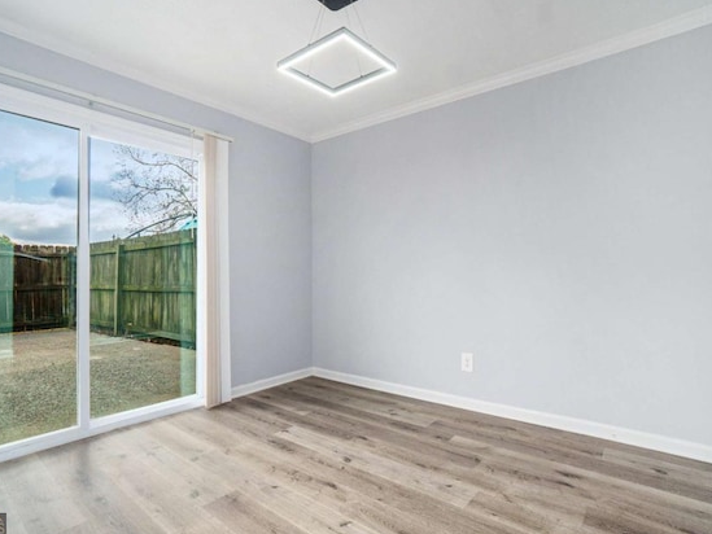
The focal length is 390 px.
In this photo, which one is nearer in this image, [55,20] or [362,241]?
[55,20]

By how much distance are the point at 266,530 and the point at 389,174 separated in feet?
9.99

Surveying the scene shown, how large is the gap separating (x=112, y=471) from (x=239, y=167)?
2.61m

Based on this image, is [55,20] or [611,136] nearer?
[55,20]

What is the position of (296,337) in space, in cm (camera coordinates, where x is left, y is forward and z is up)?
(66, 420, -77)

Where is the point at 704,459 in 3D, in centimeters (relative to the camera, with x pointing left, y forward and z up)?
(-209, 244, -116)

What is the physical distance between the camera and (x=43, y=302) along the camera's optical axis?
2532 mm

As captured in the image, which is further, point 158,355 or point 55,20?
point 158,355

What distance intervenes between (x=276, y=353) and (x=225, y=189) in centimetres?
172

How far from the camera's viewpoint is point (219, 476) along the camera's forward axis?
2.20 metres

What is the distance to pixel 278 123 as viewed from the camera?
3.98 metres

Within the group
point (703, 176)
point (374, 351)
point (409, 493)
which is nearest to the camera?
point (409, 493)

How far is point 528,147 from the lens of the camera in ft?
10.0

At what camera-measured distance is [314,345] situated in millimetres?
4377

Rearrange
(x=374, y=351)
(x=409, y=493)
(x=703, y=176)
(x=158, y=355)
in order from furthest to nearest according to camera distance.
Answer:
1. (x=374, y=351)
2. (x=158, y=355)
3. (x=703, y=176)
4. (x=409, y=493)

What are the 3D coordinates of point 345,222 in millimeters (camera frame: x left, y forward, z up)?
(121, 4136, 481)

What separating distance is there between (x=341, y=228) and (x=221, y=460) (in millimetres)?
2511

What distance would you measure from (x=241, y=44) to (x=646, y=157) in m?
2.81

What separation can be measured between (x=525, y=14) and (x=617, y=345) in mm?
2220

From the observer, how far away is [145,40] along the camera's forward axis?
2.51 metres

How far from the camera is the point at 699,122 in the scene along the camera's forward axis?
2473 mm

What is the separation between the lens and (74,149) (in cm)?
265

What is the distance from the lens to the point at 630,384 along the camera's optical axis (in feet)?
8.73
